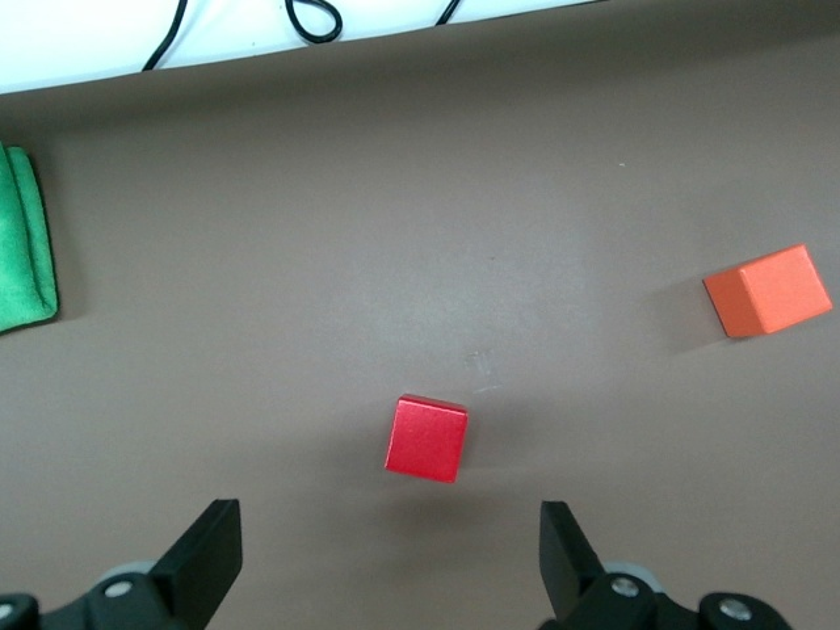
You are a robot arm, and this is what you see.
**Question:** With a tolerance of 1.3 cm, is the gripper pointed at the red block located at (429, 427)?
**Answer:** No.

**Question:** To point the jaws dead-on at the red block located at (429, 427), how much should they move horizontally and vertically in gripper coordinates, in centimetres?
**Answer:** To center the red block located at (429, 427) on the tool axis, the gripper moves 1.4 cm right and 2.4 cm down.

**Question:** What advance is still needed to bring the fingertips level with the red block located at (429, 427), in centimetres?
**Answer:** The along-axis distance from the fingertips to the red block located at (429, 427) works out to 17.4 cm.

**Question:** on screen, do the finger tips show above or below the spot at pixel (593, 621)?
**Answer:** In the image, the finger tips are above the spot at pixel (593, 621).

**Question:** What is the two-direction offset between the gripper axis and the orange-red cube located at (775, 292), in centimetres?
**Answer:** The alignment correction needed for the orange-red cube located at (775, 292) in the gripper's frame is 24.8 cm right and 6.6 cm up.

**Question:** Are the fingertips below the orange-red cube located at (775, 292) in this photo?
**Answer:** Yes.

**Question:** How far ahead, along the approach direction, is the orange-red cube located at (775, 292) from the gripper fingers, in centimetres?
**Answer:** Depth-wise, along the approach, the orange-red cube located at (775, 292) lies in front of the fingers by 18.5 cm.

